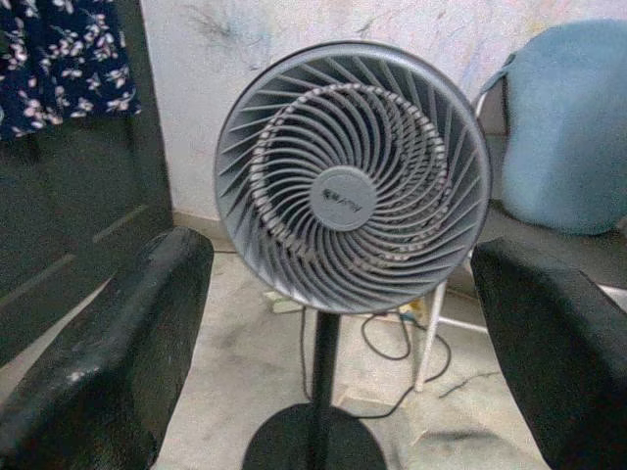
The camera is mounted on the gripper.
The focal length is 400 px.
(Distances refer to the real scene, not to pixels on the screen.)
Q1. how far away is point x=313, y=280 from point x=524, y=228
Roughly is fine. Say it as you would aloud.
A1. Sixty-seven centimetres

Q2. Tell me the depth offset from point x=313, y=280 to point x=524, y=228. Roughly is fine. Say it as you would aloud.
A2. Forty-seven centimetres

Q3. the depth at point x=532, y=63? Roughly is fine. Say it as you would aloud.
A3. Eighty-seven centimetres

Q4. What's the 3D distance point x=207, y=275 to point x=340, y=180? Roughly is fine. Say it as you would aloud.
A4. Twenty-seven centimetres

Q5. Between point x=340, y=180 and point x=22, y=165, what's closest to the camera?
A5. Point x=340, y=180

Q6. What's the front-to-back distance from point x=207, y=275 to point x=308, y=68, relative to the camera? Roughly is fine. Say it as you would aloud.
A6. Twenty-four centimetres

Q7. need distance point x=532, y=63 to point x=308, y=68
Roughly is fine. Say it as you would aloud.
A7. Seventy-six centimetres

